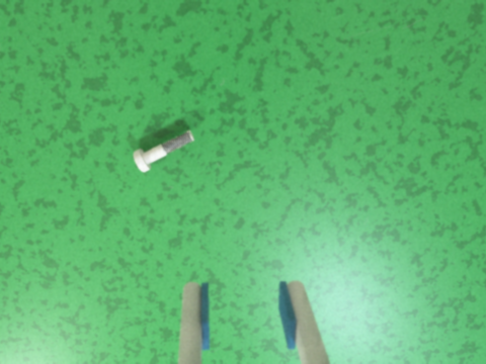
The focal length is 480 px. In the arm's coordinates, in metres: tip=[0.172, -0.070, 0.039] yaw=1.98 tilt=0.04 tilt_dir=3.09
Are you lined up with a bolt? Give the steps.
Bolt: at (161, 151)
Where the gripper would land: (223, 176)
Offset right in the picture ≈ -0.031 m
Offset up in the picture ≈ 0.017 m
Picture right, in the arm's axes = (cos(yaw), sin(yaw)) = (cos(1.98), sin(1.98)) = (-0.398, 0.917)
Picture up, in the arm's axes = (-sin(yaw), cos(yaw)) = (-0.917, -0.398)
Move = offset right * picture right + offset up * picture up = -0.031 * (-0.398, 0.917) + 0.017 * (-0.917, -0.398) = (-0.003, -0.035) m
New position = tip + move = (0.172, -0.070) + (-0.003, -0.035) = (0.169, -0.105) m
Distance to move = sqrt((-0.003)^2 + (-0.035)^2) = 0.035 m
Lined up (within 0.02 m)? 0.035 >= 0.02, so no
